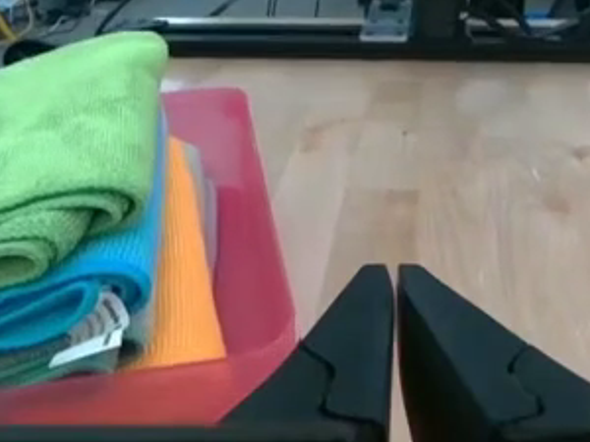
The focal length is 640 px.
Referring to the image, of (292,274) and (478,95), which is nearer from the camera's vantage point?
(292,274)

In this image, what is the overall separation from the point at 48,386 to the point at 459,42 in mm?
555

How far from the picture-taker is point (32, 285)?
197 millimetres

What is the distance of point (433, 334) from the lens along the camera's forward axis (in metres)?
0.079

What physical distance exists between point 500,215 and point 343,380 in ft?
1.134

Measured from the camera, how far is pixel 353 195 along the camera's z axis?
0.424m

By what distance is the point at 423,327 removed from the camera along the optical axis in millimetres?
82

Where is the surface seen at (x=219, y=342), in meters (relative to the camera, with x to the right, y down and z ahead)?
(-0.027, 0.044, 0.238)

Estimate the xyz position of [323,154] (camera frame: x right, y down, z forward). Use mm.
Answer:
(22, -51, 482)

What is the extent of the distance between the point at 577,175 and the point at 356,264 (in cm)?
18.2

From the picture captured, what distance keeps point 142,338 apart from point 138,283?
0.069ft

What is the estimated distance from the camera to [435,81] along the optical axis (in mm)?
608

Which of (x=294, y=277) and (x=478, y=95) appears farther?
(x=478, y=95)

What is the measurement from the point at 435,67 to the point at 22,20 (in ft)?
13.158

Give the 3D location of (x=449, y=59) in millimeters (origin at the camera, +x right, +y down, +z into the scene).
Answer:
(163, -170, 654)

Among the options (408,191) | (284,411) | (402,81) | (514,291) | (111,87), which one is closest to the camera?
(284,411)

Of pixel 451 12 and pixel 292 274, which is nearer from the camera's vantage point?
pixel 292 274

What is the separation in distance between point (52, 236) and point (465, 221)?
0.262 m

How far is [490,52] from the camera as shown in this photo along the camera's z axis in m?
0.640

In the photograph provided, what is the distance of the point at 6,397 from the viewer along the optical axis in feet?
0.671

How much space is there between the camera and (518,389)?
0.063m

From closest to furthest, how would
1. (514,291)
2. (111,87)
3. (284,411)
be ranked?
(284,411)
(111,87)
(514,291)

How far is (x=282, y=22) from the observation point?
76.6 cm
